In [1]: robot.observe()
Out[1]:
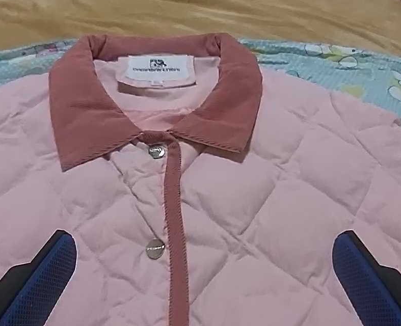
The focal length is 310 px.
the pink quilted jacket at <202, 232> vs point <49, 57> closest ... pink quilted jacket at <202, 232>
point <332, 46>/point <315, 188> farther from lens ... point <332, 46>
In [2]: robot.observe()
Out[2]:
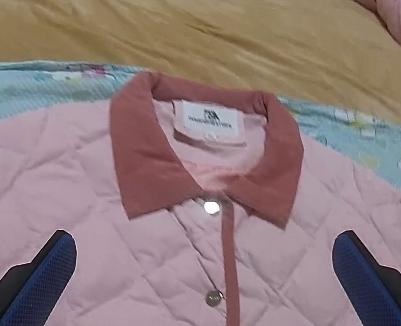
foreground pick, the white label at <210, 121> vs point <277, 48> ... white label at <210, 121>
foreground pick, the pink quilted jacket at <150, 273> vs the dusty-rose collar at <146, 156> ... pink quilted jacket
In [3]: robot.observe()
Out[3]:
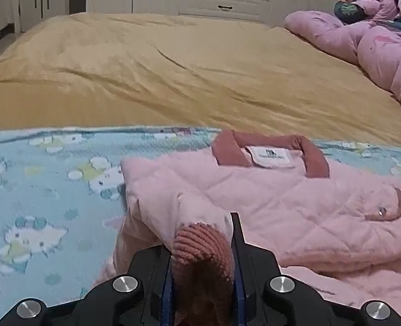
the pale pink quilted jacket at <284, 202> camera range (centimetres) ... 43.5
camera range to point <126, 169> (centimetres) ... 46.9
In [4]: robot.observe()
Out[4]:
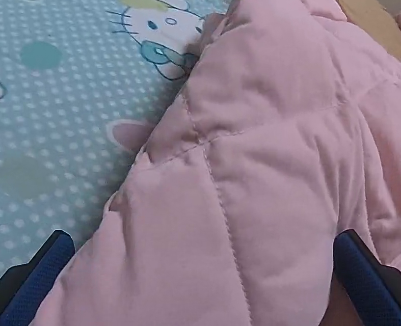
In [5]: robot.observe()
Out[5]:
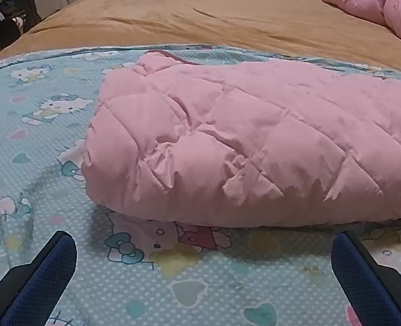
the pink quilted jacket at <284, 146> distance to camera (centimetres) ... 27.4
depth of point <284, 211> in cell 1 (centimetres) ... 23.7
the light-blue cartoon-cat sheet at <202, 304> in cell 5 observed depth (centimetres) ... 24.8
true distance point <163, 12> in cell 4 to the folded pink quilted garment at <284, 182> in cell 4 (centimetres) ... 16.8
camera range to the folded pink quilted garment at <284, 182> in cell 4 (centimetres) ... 10.0
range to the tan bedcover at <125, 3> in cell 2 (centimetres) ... 58.6
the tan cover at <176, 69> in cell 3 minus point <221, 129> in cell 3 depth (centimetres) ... 27.6
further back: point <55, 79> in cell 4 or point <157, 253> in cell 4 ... point <55, 79> in cell 4
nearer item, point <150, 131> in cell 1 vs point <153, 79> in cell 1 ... point <150, 131> in cell 1
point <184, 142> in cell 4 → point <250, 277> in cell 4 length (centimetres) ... 5.0
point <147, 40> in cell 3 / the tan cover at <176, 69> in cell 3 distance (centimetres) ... 34.0
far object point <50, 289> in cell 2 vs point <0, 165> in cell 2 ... point <0, 165> in cell 2
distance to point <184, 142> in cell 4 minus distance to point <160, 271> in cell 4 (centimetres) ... 2.2
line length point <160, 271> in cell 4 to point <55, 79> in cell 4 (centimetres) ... 10.6
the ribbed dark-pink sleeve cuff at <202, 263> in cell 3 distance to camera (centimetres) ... 9.0
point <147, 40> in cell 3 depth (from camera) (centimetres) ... 119.2
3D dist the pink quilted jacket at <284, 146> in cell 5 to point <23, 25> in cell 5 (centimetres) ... 203.4
